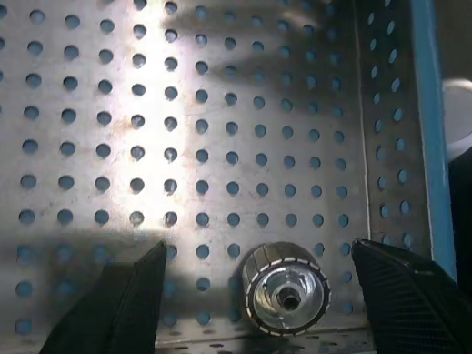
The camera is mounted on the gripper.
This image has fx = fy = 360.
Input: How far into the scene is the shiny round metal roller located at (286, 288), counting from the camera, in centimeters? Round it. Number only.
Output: 15
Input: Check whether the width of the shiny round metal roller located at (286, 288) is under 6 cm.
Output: Yes.
